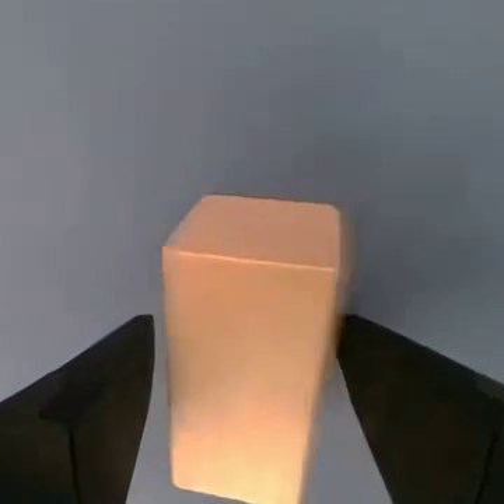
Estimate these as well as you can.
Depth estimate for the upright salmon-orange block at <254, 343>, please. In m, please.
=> About 0.088 meters
